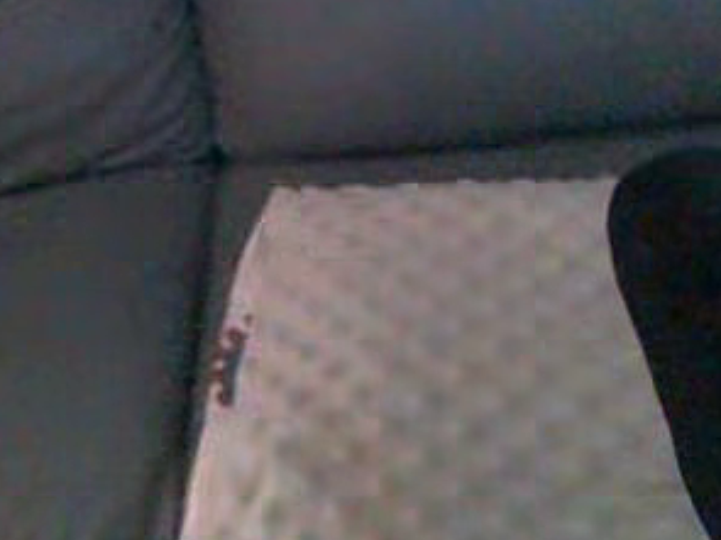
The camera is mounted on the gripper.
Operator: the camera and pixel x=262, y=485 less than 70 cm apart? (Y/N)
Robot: Y
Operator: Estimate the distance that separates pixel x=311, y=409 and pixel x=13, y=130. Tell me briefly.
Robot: Roughly 26.3 cm in a straight line.
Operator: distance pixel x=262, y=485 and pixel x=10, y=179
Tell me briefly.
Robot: My estimate is 26.9 cm.
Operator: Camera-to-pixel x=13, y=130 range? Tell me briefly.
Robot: The depth is 55.4 cm.
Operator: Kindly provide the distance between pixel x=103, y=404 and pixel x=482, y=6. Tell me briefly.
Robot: Just about 29.5 cm.
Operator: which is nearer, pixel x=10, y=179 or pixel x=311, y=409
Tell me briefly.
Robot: Pixel x=311, y=409, by the look of it.
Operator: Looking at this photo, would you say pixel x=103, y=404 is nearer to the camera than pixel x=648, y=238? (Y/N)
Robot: N
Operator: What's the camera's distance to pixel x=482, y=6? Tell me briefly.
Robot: It's roughly 54.7 cm from the lens.
